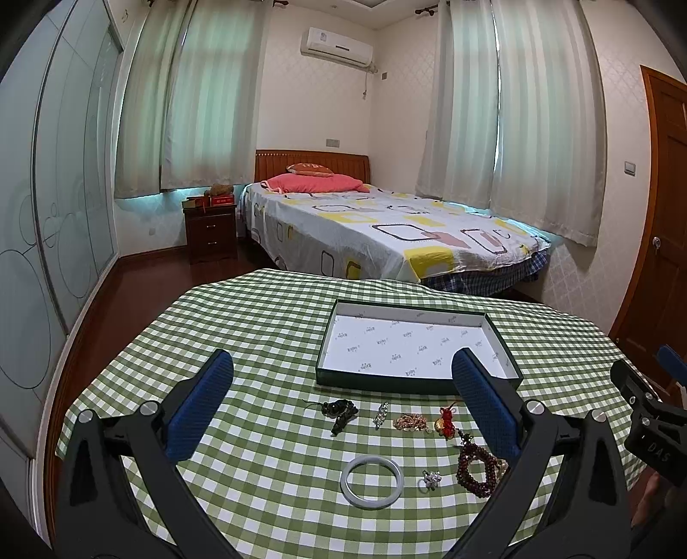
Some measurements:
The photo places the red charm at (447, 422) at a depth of 11.7 inches.
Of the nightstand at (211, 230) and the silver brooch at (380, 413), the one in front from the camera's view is the silver brooch.
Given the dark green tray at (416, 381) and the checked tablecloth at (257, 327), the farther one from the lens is the checked tablecloth.
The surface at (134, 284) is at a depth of 62.7 inches.
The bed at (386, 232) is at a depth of 37.4 inches.
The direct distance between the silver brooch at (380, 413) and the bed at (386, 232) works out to 28.7 inches.
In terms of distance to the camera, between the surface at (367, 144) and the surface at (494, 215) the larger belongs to the surface at (367, 144).
